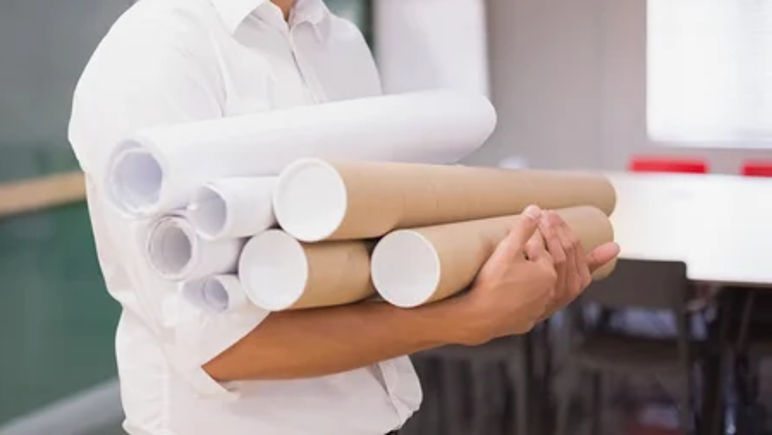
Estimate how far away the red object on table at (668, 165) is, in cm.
610.5
